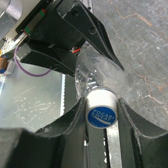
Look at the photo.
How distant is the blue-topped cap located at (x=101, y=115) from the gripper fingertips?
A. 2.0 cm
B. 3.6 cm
A. 2.0 cm
